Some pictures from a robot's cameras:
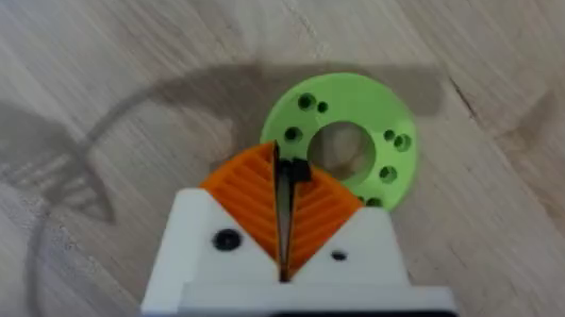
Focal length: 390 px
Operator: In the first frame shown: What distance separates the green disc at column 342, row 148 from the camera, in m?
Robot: 0.227
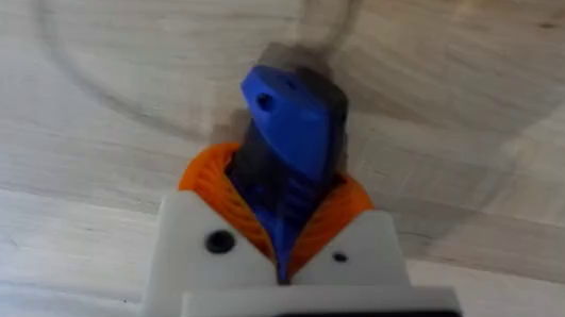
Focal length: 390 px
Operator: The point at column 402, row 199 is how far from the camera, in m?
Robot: 0.220
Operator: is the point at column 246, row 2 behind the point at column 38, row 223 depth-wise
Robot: No.
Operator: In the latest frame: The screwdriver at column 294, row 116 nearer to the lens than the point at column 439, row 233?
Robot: Yes.
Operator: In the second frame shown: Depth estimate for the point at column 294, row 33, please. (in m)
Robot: 0.165
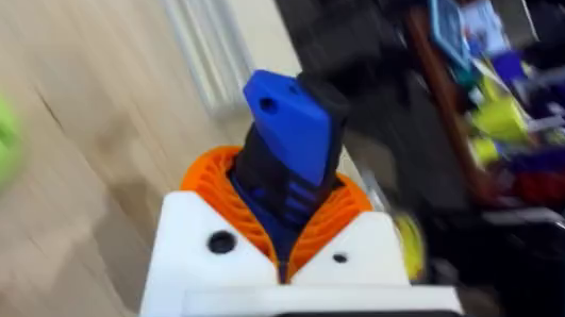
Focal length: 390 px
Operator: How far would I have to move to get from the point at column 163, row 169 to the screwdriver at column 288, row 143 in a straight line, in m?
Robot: 0.210
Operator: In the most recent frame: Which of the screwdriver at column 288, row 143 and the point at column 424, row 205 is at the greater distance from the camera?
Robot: point at column 424, row 205
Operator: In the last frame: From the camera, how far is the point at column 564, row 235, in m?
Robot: 1.952
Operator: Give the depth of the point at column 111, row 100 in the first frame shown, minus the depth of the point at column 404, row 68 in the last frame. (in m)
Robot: -2.569
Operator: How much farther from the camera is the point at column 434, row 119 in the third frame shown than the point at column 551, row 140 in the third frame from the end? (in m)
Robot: 2.782
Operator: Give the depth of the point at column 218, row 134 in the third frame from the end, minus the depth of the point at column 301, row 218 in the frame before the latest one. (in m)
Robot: 0.050
